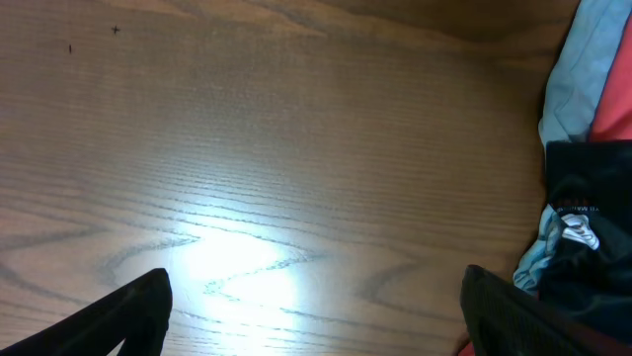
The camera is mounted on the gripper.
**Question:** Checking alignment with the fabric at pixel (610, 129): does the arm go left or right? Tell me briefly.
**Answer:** In this image, the fabric at pixel (610, 129) sits on the gripper's right.

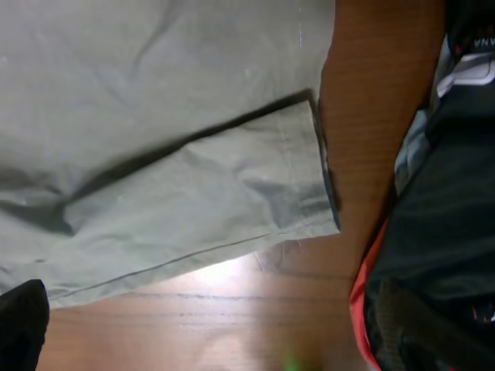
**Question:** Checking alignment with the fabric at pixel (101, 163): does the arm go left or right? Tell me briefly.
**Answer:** In this image, the fabric at pixel (101, 163) sits on the gripper's left.

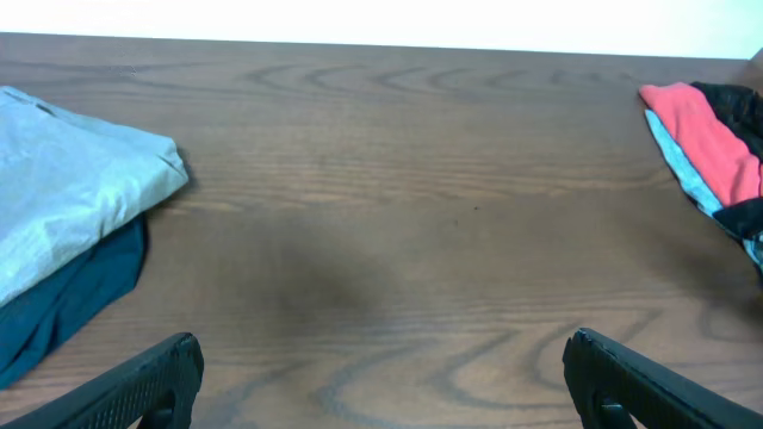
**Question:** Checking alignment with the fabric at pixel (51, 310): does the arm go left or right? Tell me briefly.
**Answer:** In this image, the fabric at pixel (51, 310) sits on the gripper's left.

